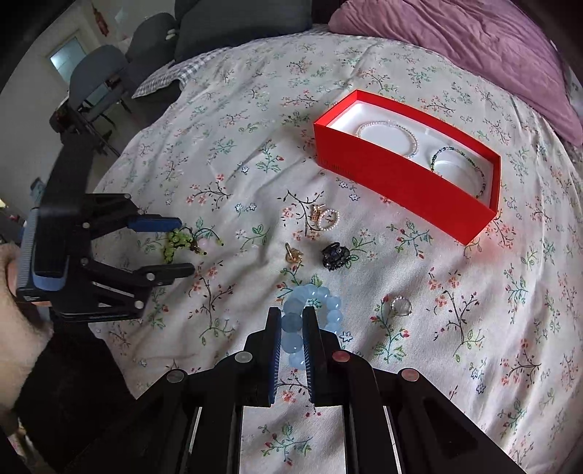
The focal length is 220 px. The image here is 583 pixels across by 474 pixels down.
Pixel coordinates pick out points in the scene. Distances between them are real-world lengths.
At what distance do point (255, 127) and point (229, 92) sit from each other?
0.24 meters

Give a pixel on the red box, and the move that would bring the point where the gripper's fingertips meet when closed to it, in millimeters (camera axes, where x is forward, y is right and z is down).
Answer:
[405,175], offset (32, 93, -104)

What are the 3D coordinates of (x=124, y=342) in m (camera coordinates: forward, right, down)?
(0.182, -0.184, 0.094)

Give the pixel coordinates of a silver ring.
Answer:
(401, 305)

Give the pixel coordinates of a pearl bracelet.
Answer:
[388, 137]

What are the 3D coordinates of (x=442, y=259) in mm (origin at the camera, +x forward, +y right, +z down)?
(165, 131, 2)

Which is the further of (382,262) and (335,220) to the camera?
(335,220)

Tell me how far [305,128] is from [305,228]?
0.487 feet

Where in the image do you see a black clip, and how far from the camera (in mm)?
(335, 255), 177 mm

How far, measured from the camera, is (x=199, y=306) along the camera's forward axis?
188 mm

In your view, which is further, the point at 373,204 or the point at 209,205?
the point at 209,205

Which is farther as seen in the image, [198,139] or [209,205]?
[198,139]

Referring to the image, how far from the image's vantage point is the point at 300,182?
0.22m

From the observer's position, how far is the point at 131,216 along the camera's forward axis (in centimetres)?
17.7

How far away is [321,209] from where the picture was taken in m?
0.21

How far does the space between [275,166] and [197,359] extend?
21.0 cm

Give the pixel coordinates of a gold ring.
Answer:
(292, 253)

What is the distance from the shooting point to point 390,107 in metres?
0.19

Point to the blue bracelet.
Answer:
(313, 303)

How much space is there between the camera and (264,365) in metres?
0.08

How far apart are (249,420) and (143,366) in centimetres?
12.3

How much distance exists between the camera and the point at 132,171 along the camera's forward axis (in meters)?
0.32

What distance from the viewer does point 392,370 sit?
0.14 meters
